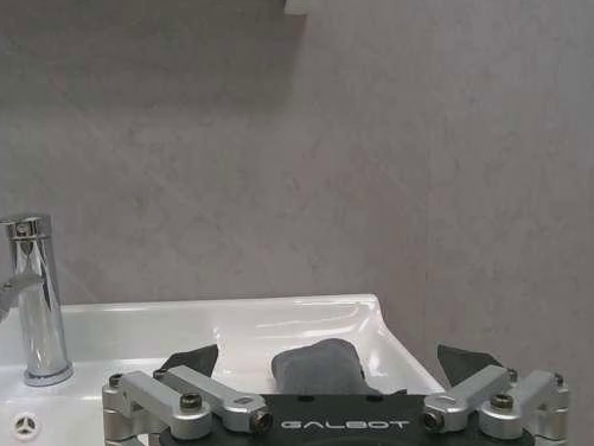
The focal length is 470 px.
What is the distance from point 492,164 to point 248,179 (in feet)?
1.100

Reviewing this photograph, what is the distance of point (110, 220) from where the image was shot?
58.2 centimetres

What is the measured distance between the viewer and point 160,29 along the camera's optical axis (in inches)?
22.45

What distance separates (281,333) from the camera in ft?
1.873

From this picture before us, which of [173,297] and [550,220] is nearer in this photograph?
[173,297]

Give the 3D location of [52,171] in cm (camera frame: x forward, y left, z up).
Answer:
(57.0, 30.0, 6.3)

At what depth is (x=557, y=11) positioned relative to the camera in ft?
2.050

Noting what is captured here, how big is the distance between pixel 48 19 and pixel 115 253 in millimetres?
287

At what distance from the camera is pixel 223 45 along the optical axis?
580 mm

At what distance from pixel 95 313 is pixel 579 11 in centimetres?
75.1

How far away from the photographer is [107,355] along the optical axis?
564mm

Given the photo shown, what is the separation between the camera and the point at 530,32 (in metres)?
0.623

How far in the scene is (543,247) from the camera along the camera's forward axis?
0.651m

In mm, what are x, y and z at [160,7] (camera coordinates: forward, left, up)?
(568, 164, 259)

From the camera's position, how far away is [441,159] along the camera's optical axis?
0.624 metres

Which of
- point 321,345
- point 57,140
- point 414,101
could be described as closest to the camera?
point 321,345

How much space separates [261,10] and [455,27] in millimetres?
254

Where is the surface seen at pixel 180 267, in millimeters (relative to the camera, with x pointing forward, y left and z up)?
(596, 151, -58)

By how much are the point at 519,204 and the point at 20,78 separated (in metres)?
0.663

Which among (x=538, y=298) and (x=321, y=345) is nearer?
(x=321, y=345)

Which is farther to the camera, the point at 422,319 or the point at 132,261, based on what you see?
the point at 422,319

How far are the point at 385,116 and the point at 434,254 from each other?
0.199 m

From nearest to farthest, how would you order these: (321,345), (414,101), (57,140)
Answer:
(321,345)
(57,140)
(414,101)
